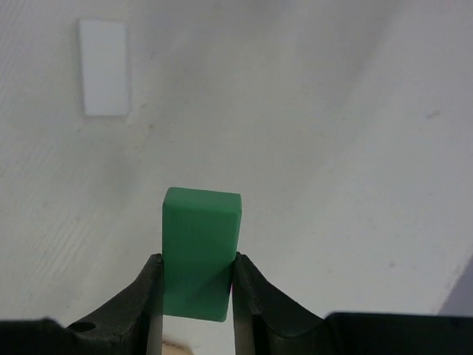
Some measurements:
Reading the photo as a north-up map, which of the green block at x=201, y=219 or the white block at x=101, y=38 would you reach first when walking in from its southern edge?
A. the white block B. the green block

B.

If a box is put right beside the white block at x=101, y=38 on its left-hand side in the picture, is it horizontally closer to the green block at x=201, y=219 than the white block at x=101, y=38 is?
A. no B. yes

A.

Scanning the image from right to left, is the green block at x=201, y=219 passed before the white block at x=101, y=38?
A. yes B. no

A.

